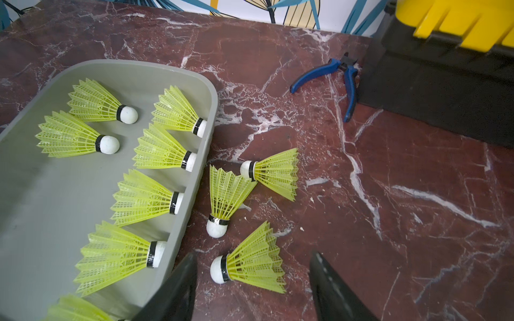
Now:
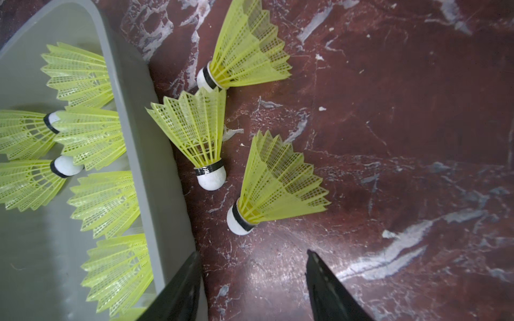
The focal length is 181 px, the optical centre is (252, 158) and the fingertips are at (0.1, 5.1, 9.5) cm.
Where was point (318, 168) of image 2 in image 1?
[285, 265]
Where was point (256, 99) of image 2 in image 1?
[268, 197]
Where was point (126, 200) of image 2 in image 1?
[151, 206]
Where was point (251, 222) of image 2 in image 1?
[230, 276]
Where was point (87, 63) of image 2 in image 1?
[184, 108]
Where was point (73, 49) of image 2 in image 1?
[181, 96]
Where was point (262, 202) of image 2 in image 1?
[250, 266]
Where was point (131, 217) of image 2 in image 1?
[141, 218]
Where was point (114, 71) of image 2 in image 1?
[208, 135]
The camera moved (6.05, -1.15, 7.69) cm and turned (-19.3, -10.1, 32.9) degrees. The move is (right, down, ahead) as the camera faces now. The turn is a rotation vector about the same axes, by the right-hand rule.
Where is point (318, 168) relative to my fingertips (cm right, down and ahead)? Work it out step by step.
Match in image 1: (285, 265)
Lens distortion: small, but non-square pixels can throw off triangulation
Depth ≈ 14.9 cm
Right of the camera = (x − centre x) × depth / focal length = (318 − 252) × 14.9 / 181 = 5.4 cm
Down from the camera = (y − centre y) × depth / focal length = (168 − 158) × 14.9 / 181 = 0.8 cm
From the fingertips = (right, down, depth) − fingertips = (5.4, 0.8, 14.9) − (0.1, 5.1, 9.5) = (5.3, -4.3, 5.4) cm
If I closed now, would that point be between the fingertips? no
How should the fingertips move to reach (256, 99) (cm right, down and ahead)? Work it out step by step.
Match in image 1: (268, 197)
Lens distortion: small
Corrected for the turn = (268, 197) rotated by (19.3, 10.1, -32.9) degrees = (301, 114)
Shift in x = 301 − 256 = 45 px
Pixels from centre = 301 − 252 = 49 px
Depth = (focal length × move right − pixels from centre × move ahead) / shift = (181 × 6.05 − 49 × 7.69) / 45 = (1095.05 − 376.81) / 45 = 718.24 / 45 = 16.0 cm
Right of the camera ≈ 0.4 cm
Down from the camera ≈ -4.9 cm
From the fingertips = (right, down, depth) − fingertips = (0.4, -4.9, 16.0) − (0.1, 5.1, 9.5) = (0.3, -10.0, 6.5) cm
If I closed now, would that point be between the fingertips? no
